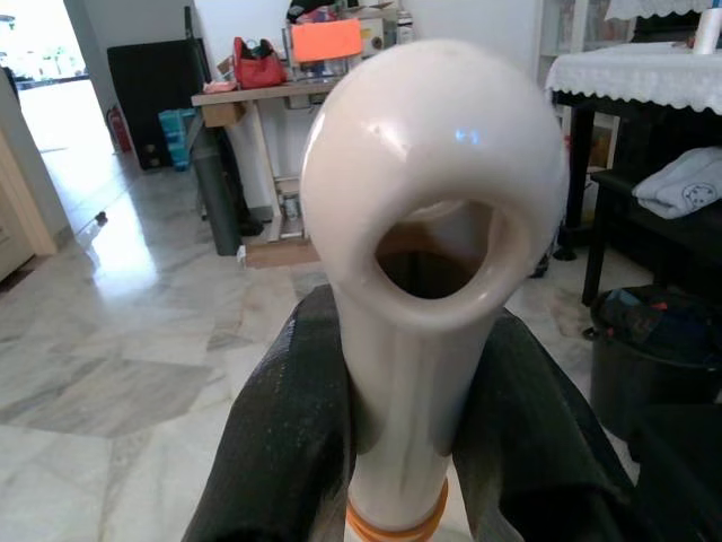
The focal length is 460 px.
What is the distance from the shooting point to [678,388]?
0.90 meters

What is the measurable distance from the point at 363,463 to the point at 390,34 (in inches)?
75.42

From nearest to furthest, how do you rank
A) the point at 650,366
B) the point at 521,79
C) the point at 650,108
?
the point at 521,79, the point at 650,366, the point at 650,108

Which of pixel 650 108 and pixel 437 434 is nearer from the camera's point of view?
pixel 437 434

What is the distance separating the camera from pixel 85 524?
931 millimetres

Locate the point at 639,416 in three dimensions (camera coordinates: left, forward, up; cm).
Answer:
(-49.0, 81.9, -25.7)

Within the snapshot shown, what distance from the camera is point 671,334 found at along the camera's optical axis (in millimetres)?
938

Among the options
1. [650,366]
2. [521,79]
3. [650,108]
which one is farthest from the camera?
[650,108]

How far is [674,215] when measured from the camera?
3.416 feet

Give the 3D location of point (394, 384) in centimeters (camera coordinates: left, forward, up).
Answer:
(-0.4, 6.4, -1.6)

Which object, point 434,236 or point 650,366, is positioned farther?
point 650,366

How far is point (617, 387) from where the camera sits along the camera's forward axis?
97.1 cm

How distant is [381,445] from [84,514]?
45.50 inches

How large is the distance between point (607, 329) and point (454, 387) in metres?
1.05

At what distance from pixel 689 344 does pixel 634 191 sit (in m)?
0.41

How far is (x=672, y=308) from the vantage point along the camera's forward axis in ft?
3.29

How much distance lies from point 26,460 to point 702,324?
1549 mm

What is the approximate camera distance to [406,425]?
0.230 feet

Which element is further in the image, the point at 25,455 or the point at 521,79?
the point at 25,455

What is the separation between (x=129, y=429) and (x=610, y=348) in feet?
3.73

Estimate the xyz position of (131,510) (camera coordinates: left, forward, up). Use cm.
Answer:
(49.0, 95.0, -49.6)

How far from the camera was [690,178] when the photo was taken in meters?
1.04

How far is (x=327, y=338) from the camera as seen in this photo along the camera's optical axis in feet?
0.24
